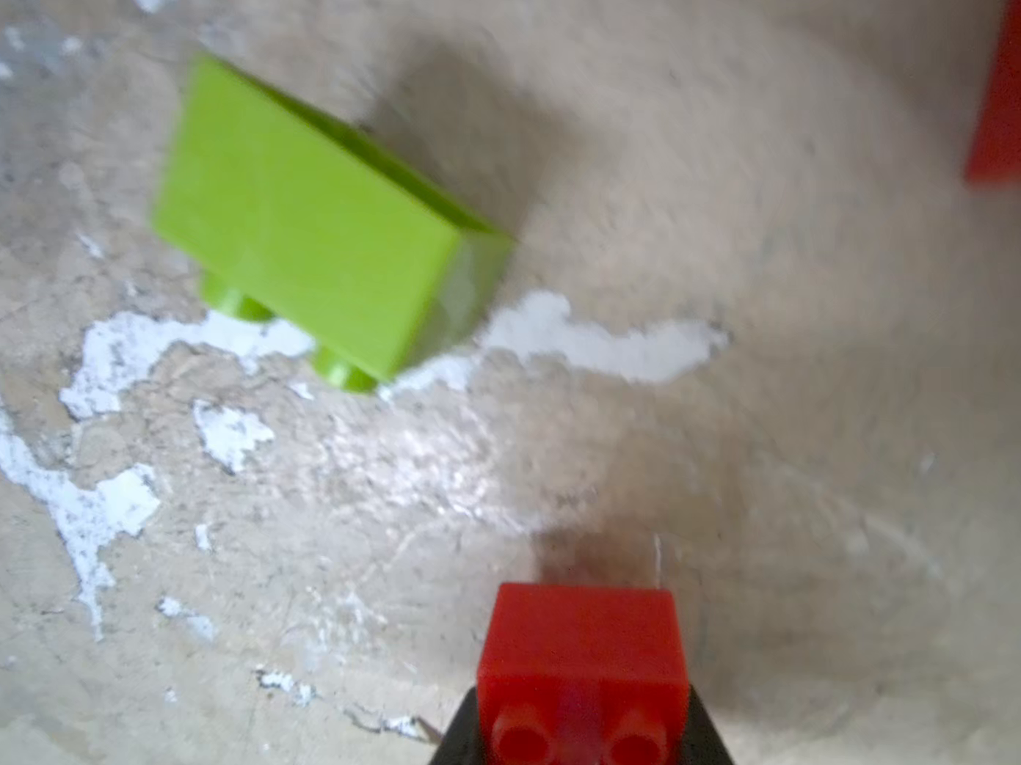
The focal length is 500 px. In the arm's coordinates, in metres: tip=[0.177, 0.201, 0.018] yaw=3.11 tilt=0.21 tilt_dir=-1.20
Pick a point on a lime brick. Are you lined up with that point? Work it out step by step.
Lime brick: at (320, 221)
Spot straight below the gripper: (574, 713)
Gap right in the image: about -0.028 m
Gap up in the image: about 0.080 m
Image right, in the arm's axes = (cos(yaw), sin(yaw)) = (cos(3.11), sin(3.11)) = (-1.000, 0.032)
Image up, in the arm's axes = (-sin(yaw), cos(yaw)) = (-0.032, -1.000)
Move = gap right * image right + gap up * image up = -0.028 * (-1.000, 0.032) + 0.080 * (-0.032, -1.000) = (0.025, -0.081) m
Goal = tip + move = (0.177, 0.201) + (0.025, -0.081) = (0.202, 0.120) m
Length of the move = sqrt(0.025^2 + (-0.081)^2) = 0.085 m
Lined up (within 0.02 m)? 0.085 >= 0.02, so no
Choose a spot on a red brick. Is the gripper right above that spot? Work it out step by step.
Red brick: at (584, 647)
Spot straight below the gripper: (574, 713)
Gap right in the image: about 0.002 m
Gap up in the image: about 0.023 m
Image right, in the arm's axes = (cos(yaw), sin(yaw)) = (cos(3.11), sin(3.11)) = (-1.000, 0.032)
Image up, in the arm's axes = (-sin(yaw), cos(yaw)) = (-0.032, -1.000)
Move = gap right * image right + gap up * image up = 0.002 * (-1.000, 0.032) + 0.023 * (-0.032, -1.000) = (-0.003, -0.023) m
Goal = tip + move = (0.177, 0.201) + (-0.003, -0.023) = (0.174, 0.178) m
Length of the move = sqrt((-0.003)^2 + (-0.023)^2) = 0.023 m
Lined up (within 0.02 m)? 0.023 >= 0.02, so no
